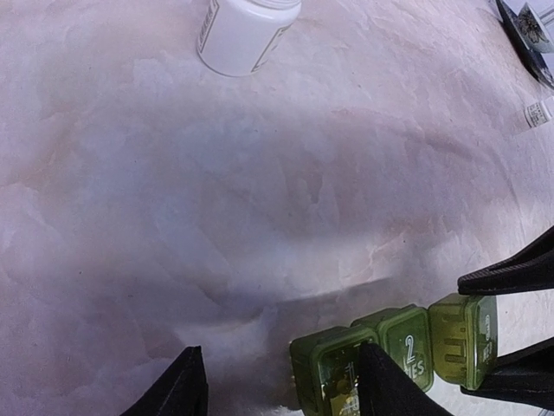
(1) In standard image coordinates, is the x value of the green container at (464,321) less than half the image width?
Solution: no
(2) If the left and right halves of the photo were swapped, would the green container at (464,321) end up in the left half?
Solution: yes
